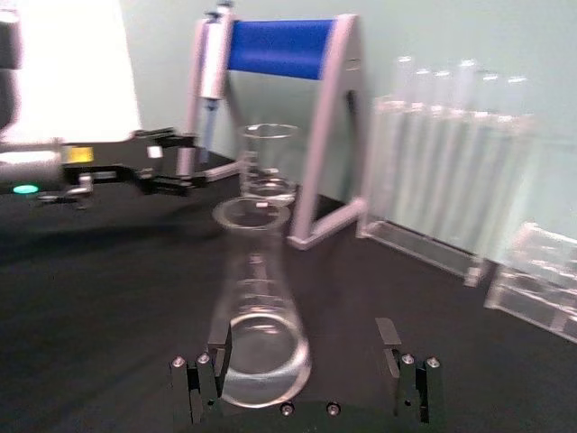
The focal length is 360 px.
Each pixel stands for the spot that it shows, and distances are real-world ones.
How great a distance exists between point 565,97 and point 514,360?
0.846 ft

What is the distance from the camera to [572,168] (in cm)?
36.1

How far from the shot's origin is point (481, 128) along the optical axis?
1.344ft

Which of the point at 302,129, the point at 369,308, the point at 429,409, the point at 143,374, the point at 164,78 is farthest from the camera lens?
the point at 164,78

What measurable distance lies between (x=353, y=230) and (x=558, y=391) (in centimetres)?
28.5

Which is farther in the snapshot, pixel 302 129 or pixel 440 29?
pixel 302 129

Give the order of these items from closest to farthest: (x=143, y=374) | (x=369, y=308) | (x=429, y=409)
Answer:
1. (x=429, y=409)
2. (x=143, y=374)
3. (x=369, y=308)

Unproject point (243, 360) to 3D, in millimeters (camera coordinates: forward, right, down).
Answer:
(234, -28, 95)

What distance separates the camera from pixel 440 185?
1.541ft

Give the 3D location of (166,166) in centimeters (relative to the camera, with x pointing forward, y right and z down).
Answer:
(74.5, -25.2, -10.6)

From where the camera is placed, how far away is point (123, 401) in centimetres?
26.9

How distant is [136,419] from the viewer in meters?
0.256

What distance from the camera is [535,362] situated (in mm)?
309

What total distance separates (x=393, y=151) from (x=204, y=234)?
29.1cm

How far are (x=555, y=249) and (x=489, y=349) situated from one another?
14.6 cm

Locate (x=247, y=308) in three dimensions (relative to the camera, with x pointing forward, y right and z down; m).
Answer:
(0.236, -0.026, 0.061)

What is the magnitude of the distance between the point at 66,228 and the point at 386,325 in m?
0.504

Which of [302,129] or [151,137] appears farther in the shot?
[302,129]

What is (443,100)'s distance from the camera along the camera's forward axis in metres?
0.382

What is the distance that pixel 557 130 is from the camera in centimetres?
35.9

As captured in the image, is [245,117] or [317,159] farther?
[245,117]

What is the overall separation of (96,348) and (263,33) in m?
0.426

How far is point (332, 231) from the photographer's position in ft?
1.637
